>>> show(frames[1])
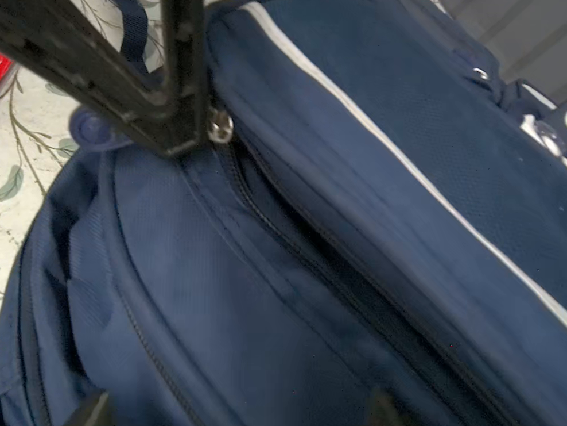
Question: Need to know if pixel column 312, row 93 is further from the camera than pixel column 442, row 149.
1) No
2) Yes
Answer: 1) No

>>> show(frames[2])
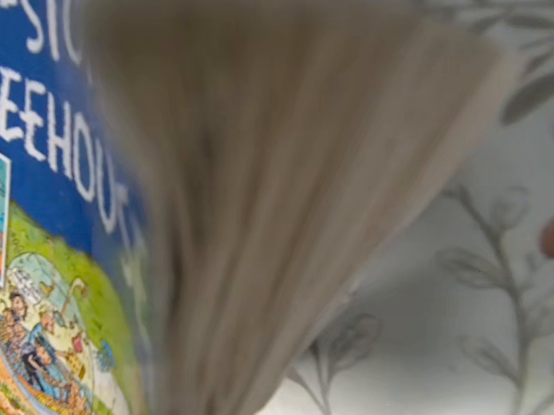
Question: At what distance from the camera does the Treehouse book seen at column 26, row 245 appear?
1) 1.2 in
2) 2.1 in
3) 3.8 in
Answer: 3) 3.8 in

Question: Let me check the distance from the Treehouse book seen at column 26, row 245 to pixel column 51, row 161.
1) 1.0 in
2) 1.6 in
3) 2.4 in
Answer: 1) 1.0 in

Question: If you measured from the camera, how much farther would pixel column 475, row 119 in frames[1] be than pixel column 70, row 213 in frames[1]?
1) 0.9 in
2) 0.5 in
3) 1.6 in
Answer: 3) 1.6 in

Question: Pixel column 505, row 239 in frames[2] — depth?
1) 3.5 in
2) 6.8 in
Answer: 1) 3.5 in

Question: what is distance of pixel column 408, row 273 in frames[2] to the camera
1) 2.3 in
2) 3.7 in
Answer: 2) 3.7 in

